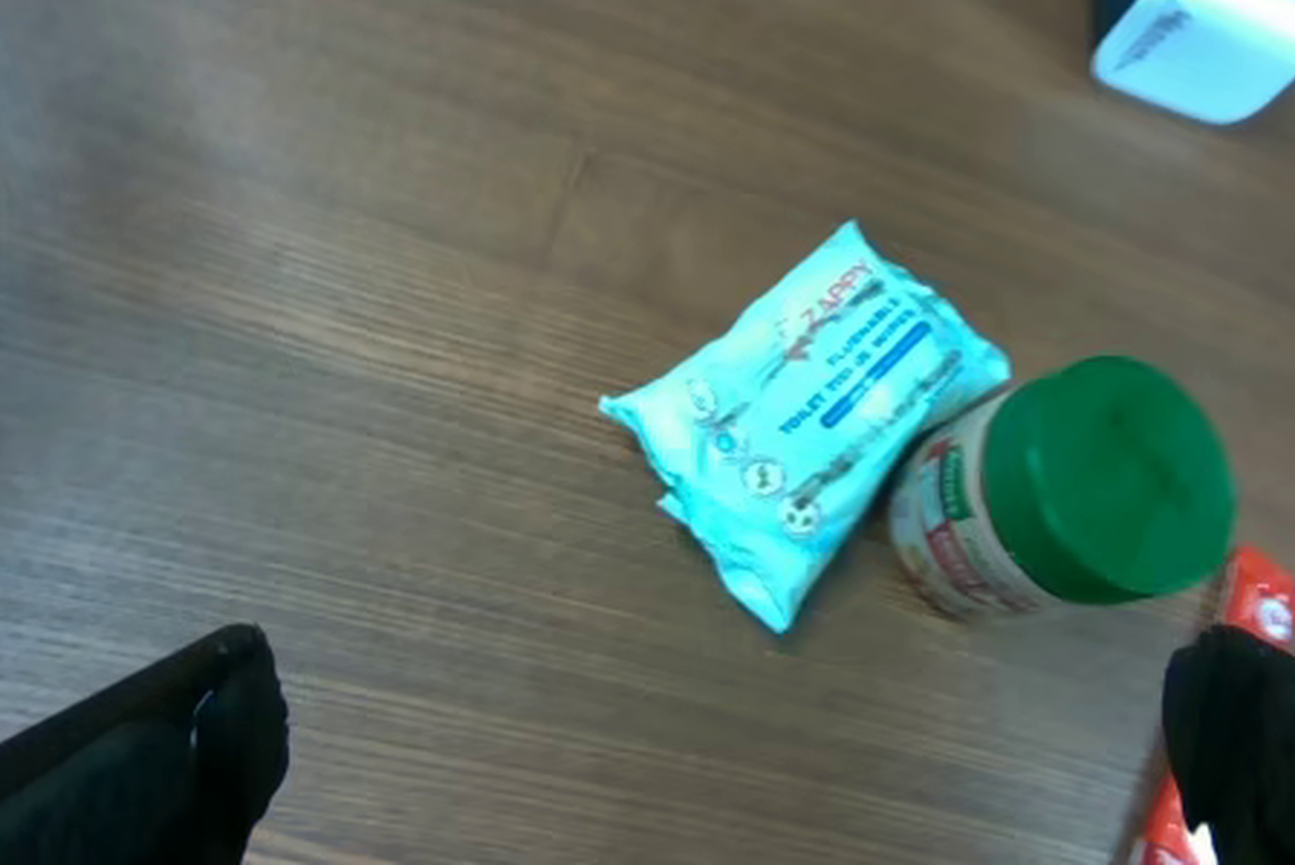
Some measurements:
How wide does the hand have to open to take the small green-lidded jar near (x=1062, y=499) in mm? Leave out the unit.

59

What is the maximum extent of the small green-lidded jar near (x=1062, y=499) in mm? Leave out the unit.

98

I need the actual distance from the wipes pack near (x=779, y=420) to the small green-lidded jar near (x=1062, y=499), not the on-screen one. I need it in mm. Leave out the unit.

87

